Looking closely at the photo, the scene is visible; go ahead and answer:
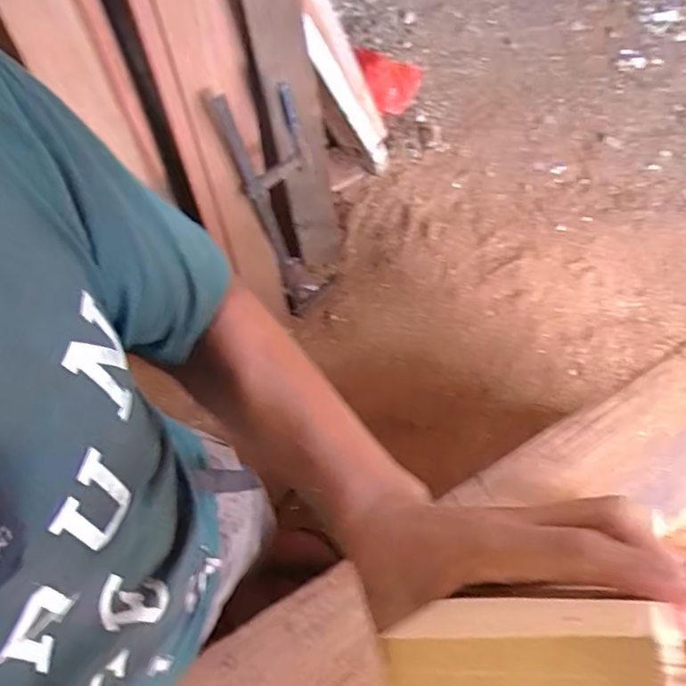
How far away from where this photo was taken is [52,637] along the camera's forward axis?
12.24 inches

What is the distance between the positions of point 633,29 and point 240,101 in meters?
1.73

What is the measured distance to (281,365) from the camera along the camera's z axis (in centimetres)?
41.6

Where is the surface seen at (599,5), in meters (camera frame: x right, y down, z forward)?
(0.965, -1.271, 2.316)

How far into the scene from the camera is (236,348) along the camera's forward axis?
0.42 meters

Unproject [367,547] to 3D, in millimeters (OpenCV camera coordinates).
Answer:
(13, 106, 318)

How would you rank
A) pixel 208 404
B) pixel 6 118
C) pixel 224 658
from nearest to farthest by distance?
pixel 6 118 < pixel 208 404 < pixel 224 658

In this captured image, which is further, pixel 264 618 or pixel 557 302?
pixel 557 302

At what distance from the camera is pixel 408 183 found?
1850 millimetres

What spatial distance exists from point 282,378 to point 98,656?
0.19 metres

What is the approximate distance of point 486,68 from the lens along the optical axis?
2.11 m

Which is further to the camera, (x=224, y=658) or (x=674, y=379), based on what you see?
(x=674, y=379)

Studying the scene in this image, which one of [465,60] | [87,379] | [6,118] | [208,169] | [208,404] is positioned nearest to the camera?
[6,118]

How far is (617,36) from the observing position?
2.28 metres

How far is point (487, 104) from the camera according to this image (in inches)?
80.50

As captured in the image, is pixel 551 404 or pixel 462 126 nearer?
pixel 551 404

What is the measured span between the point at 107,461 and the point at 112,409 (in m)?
0.03

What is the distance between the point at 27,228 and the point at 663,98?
240.9 centimetres

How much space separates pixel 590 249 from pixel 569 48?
0.87 m

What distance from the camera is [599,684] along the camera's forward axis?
0.18 meters

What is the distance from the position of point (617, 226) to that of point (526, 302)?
0.43 metres

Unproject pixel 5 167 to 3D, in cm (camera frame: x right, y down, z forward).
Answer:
(-13.7, -7.2, 25.0)

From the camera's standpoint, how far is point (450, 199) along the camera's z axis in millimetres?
1860
